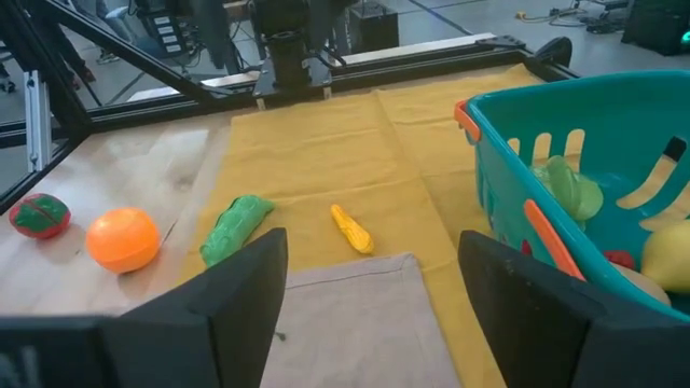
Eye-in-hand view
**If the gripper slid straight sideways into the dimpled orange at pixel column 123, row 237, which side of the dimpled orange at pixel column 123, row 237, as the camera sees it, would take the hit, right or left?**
right

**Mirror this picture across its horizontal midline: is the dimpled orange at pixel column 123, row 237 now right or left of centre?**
left

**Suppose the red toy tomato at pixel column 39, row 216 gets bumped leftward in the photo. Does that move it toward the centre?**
no

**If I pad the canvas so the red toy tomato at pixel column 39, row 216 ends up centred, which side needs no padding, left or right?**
right

